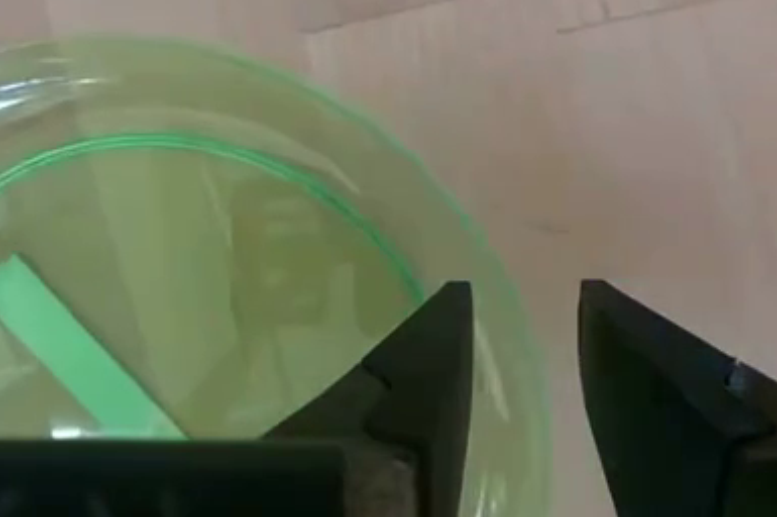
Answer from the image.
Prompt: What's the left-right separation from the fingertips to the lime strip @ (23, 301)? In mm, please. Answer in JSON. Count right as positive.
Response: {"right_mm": -95}

